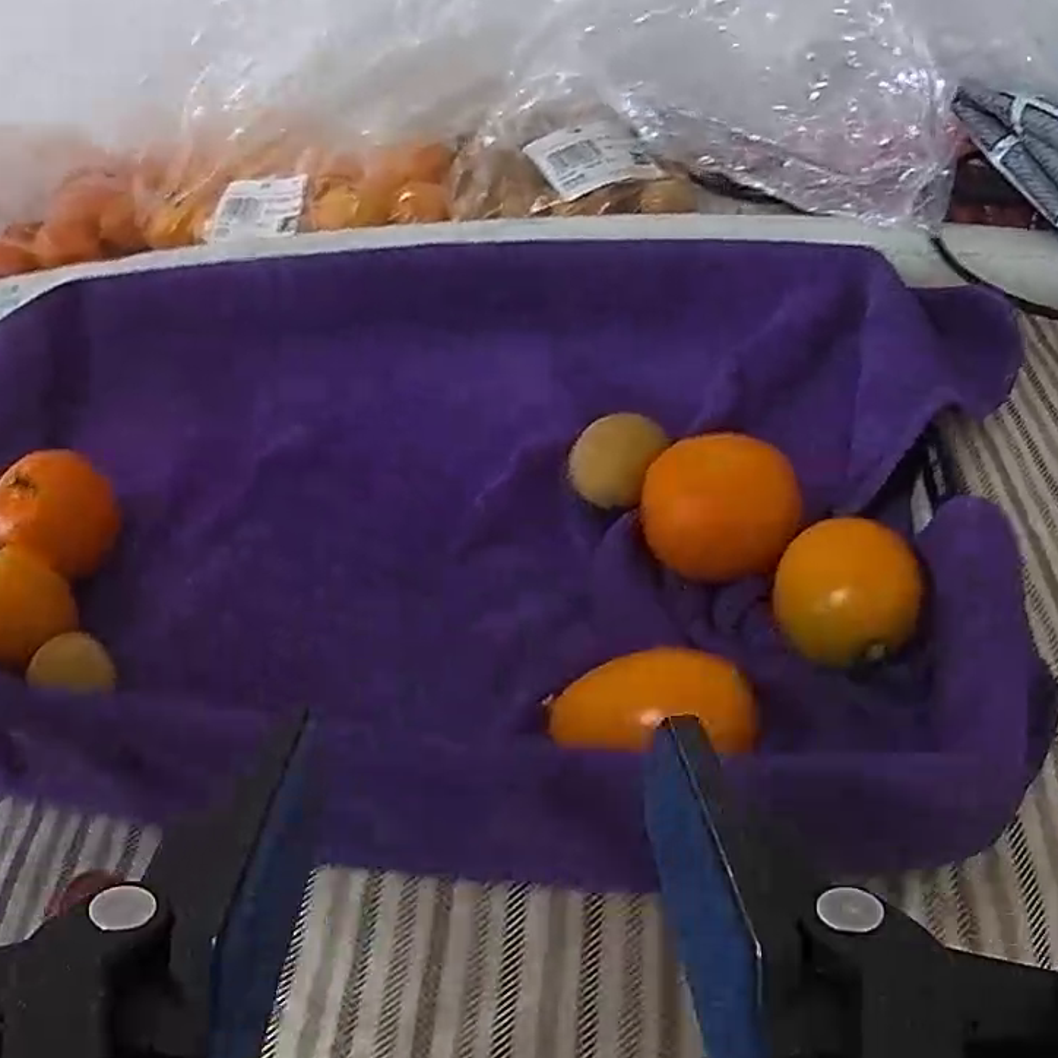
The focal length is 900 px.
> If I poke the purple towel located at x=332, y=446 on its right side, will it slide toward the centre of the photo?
no
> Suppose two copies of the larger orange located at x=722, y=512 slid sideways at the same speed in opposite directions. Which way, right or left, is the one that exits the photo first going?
right
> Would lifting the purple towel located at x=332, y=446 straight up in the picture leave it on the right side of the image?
no
